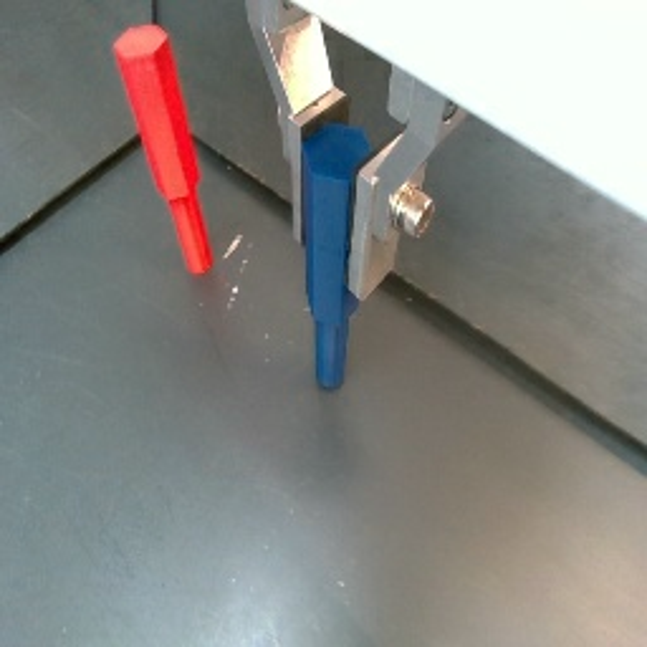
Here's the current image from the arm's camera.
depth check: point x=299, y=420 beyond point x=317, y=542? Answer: yes
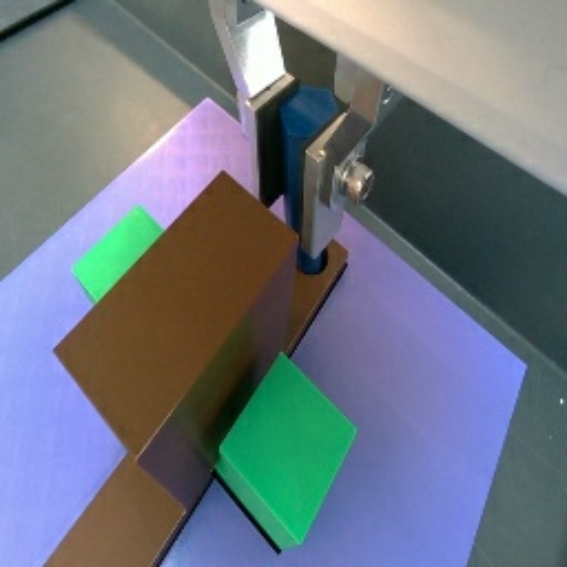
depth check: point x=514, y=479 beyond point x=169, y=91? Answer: no
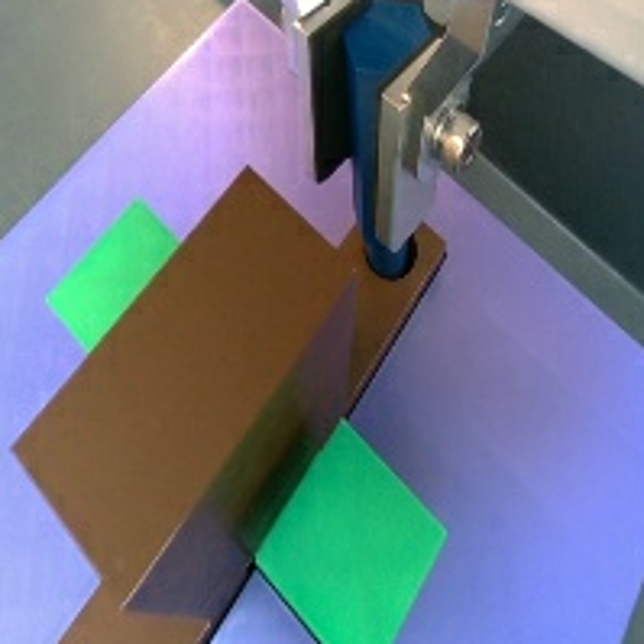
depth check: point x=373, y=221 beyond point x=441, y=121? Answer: yes
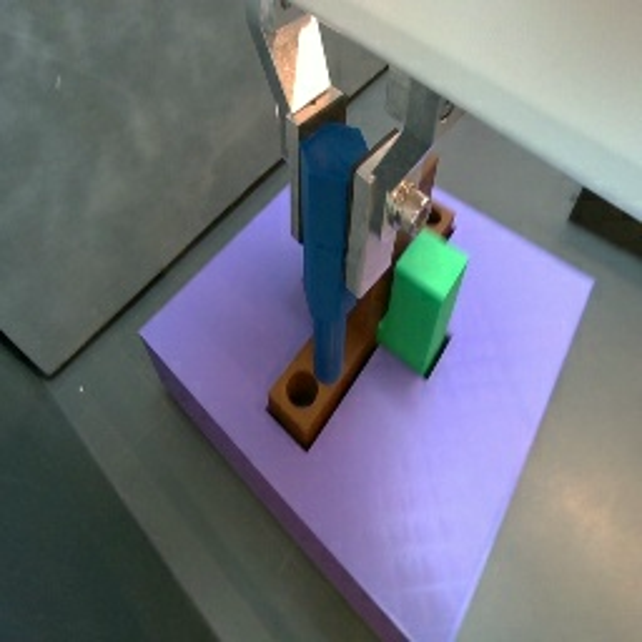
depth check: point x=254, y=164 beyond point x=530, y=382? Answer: yes
